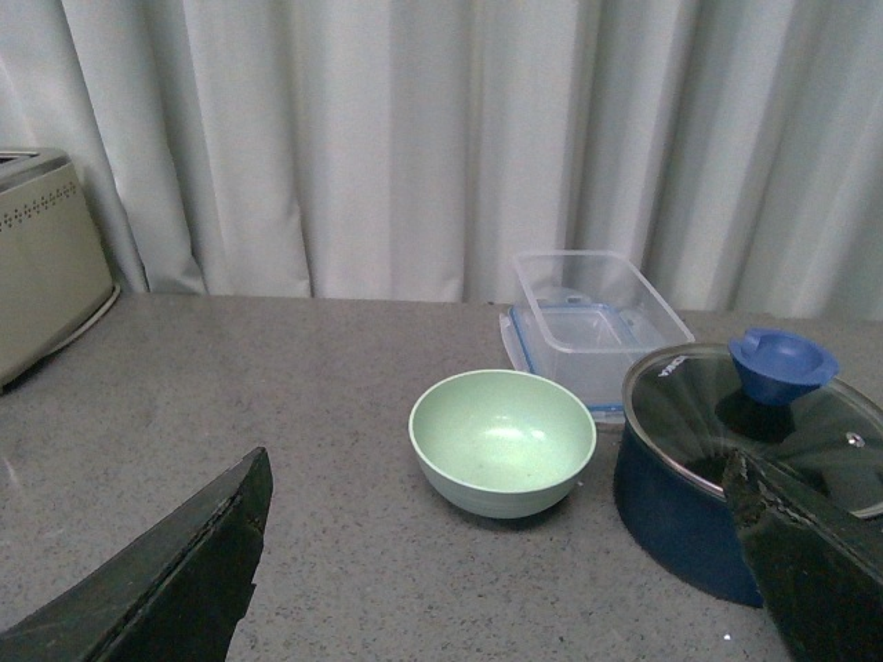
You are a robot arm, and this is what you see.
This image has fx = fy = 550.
Forward distance along the gripper's pointing direction, fingertips to the green bowl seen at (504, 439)? No need to be exact.
about 27 cm
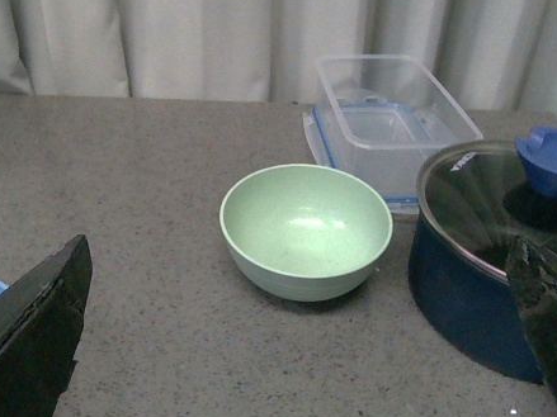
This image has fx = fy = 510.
Forward distance along the gripper's pointing direction, fingertips to the green bowl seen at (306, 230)? No need to be exact.
about 27 cm
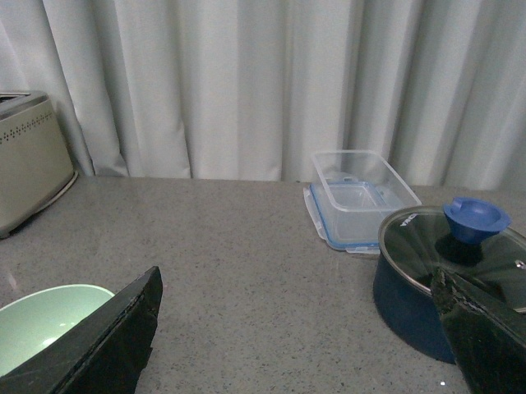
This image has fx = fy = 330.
Forward distance along the gripper's pointing direction, fingertips to the green bowl seen at (41, 324)? No need to be exact.
about 15 cm
